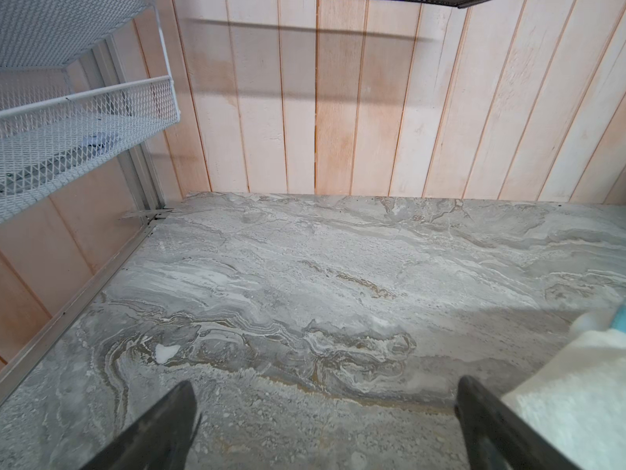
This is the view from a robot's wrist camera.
1. In end-effector terms, how much left/right and up/down until the tool tip points at the white basket @ (x=34, y=136) in m?
0.209 m to the left, 0.067 m up
2. How far does the TCP still need to travel forward to reach the level of the white basket @ (x=34, y=136) in m?
Roughly 0.144 m
